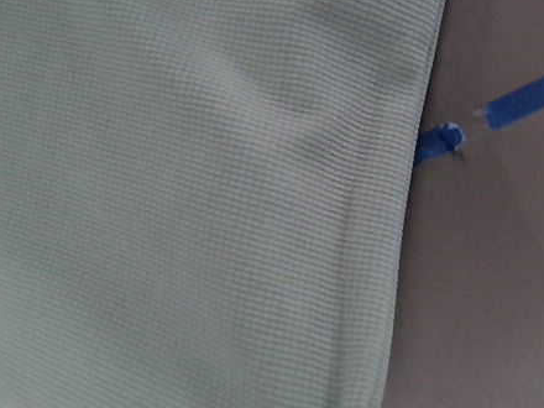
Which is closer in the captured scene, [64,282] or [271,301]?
[271,301]

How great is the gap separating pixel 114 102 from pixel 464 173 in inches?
5.02

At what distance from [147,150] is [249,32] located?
5.3cm

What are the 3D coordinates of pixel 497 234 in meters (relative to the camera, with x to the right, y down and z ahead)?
(0.082, 0.011, 0.205)

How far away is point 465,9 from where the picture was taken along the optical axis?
0.197 metres

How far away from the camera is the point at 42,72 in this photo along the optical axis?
21.4 centimetres

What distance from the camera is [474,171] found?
203 millimetres

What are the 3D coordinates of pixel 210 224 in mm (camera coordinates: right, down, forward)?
(-20, 7, 191)

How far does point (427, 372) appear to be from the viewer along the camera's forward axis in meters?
0.216

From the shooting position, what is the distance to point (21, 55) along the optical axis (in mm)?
216

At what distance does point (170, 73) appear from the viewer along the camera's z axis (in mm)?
199

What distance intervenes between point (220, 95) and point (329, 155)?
0.042 m

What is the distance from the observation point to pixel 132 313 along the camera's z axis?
19.8 cm

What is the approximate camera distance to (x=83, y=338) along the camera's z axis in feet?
0.653

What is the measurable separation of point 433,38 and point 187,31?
0.085m

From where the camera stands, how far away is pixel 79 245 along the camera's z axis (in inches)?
8.07

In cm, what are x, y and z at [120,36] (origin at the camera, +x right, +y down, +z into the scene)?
(-5.3, -5.9, 20.5)

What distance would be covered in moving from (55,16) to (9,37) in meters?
0.020

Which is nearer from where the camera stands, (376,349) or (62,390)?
(376,349)

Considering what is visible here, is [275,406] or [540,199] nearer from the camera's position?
[275,406]

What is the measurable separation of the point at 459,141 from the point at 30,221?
0.157m
